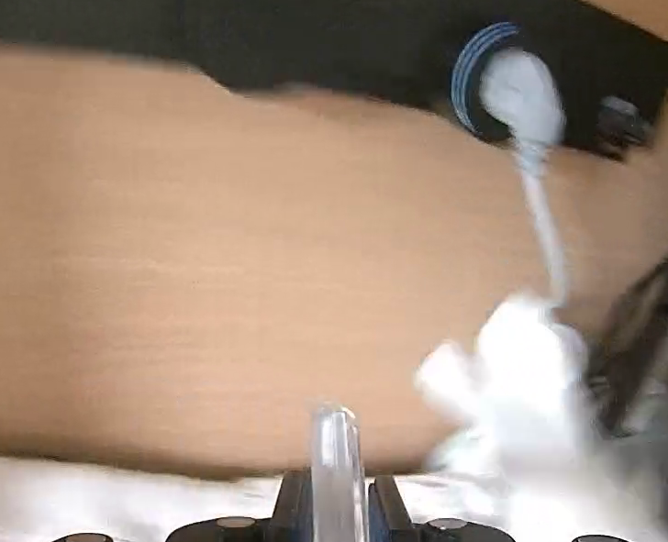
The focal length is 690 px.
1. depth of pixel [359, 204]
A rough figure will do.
0.35 metres
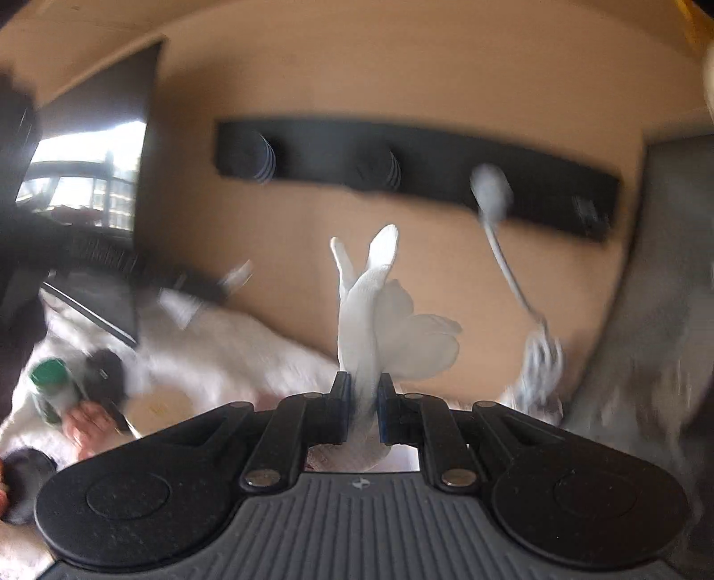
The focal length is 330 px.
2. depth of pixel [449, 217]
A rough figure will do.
0.32 metres
